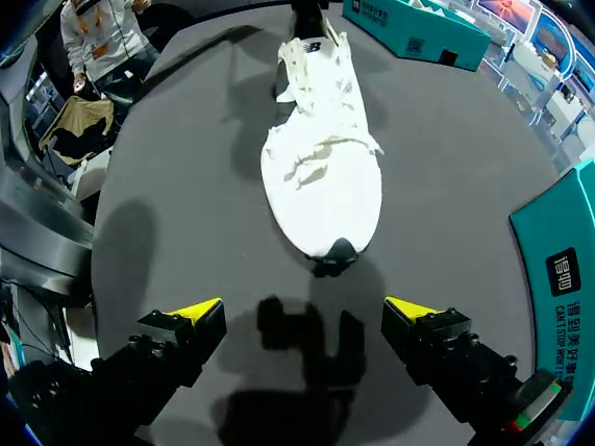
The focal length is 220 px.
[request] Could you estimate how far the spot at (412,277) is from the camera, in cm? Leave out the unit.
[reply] 19.7
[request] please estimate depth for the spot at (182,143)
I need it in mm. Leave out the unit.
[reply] 280
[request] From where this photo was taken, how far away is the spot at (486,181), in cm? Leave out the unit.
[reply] 23.1
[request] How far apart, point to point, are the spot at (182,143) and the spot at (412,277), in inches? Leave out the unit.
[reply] 13.5
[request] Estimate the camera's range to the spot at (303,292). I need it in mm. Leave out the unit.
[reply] 200
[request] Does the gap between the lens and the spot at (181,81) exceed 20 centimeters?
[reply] Yep.
